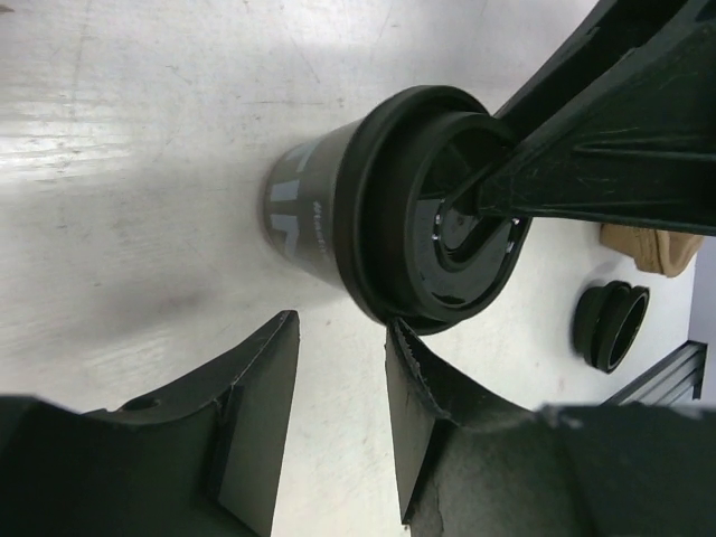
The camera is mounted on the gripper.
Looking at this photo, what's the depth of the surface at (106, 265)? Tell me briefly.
The surface at (106, 265) sits 18.3cm from the camera.
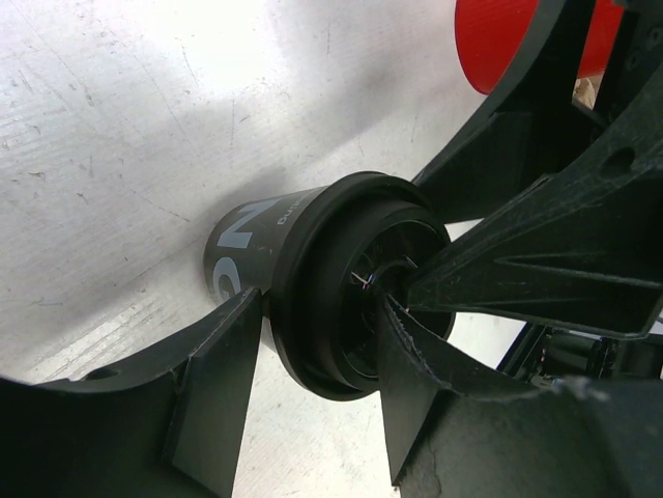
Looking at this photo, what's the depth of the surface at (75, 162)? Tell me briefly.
The surface at (75, 162) sits 17.0cm from the camera.
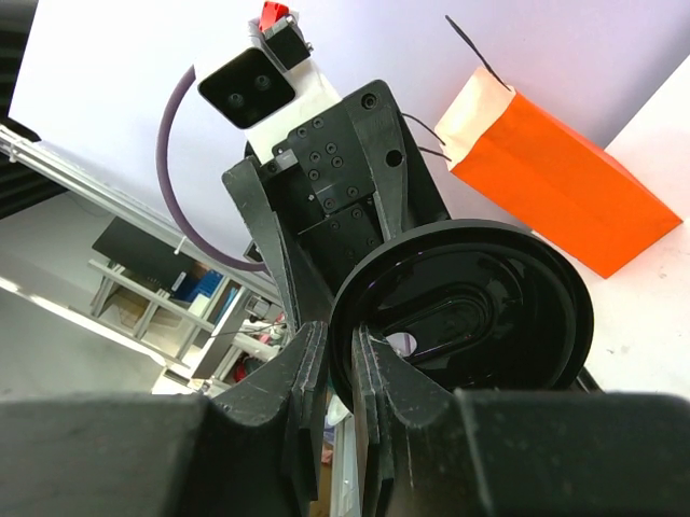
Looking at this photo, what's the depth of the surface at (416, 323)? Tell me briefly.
The surface at (416, 323) sits 14.9cm from the camera.
